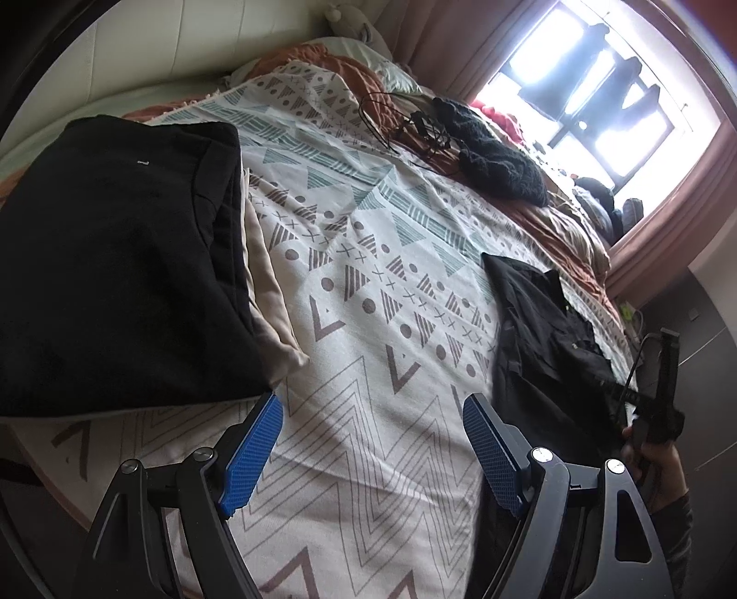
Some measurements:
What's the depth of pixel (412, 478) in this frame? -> 200 mm.
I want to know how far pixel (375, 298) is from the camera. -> 288 mm.
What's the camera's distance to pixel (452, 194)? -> 625 mm.
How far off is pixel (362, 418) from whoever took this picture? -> 206 mm.
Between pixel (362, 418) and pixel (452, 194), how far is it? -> 603 mm.
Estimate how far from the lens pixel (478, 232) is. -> 589 mm.
